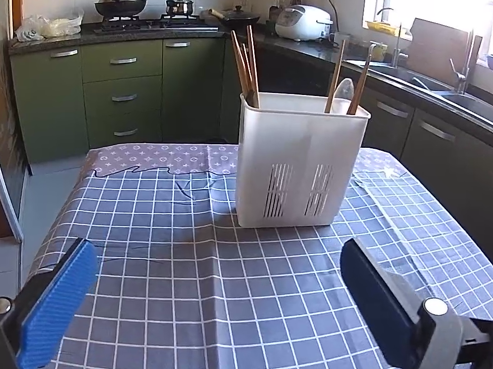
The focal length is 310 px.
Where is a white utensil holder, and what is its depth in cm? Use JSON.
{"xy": [301, 165], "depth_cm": 33.6}
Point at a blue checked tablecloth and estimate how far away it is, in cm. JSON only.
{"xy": [220, 332], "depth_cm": 24.8}
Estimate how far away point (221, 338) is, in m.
0.243
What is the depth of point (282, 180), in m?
0.345
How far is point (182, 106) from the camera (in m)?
1.933
